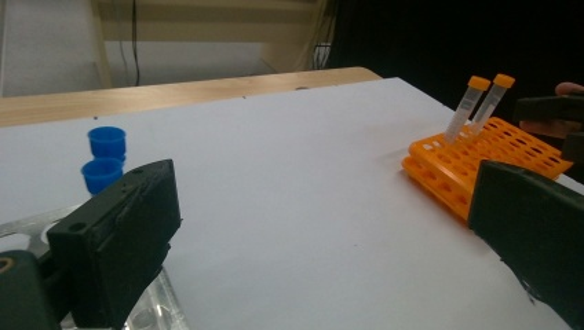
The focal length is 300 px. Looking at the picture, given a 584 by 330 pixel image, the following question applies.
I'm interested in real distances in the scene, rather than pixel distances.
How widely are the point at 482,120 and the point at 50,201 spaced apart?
1.644 ft

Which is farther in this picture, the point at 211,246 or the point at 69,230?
the point at 211,246

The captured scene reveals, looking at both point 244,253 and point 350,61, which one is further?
point 350,61

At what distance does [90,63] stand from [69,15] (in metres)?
0.939

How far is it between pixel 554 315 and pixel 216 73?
1.997 meters

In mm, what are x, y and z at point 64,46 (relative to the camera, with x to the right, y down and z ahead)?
(-1488, -780, 1936)

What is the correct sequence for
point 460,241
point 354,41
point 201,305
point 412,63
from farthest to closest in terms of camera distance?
point 354,41
point 412,63
point 460,241
point 201,305

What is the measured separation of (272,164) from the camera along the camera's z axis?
0.354 meters

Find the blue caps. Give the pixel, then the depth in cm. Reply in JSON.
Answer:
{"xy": [105, 157], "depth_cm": 14.3}

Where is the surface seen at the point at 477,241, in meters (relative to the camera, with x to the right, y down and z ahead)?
(0.204, 0.084, 0.326)

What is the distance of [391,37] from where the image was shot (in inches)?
54.94

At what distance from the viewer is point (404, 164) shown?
0.379 metres

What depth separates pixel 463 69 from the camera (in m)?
1.122

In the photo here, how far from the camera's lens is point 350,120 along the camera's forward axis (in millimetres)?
477

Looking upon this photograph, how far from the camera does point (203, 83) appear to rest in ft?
1.683

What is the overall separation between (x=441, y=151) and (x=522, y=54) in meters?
0.871

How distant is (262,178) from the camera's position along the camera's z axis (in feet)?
1.090

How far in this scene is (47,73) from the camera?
163.9 cm
